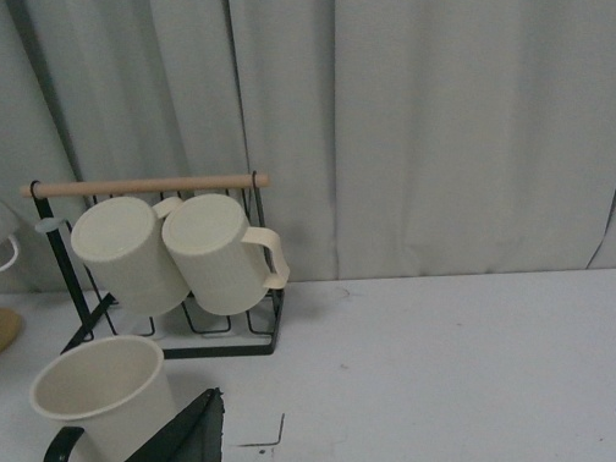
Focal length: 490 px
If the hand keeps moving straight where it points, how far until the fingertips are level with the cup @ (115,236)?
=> 31.6 centimeters.
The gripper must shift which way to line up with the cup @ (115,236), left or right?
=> My answer: left.
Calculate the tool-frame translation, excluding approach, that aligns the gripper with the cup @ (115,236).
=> You'd move 22.8 centimeters to the left and 11.0 centimeters down.
